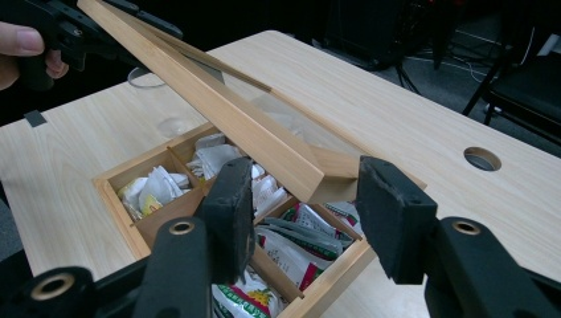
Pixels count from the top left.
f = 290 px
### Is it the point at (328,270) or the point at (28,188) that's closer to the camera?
the point at (328,270)

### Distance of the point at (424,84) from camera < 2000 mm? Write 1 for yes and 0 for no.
1

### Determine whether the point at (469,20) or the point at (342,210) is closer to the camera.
the point at (342,210)

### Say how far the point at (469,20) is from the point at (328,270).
2404 mm

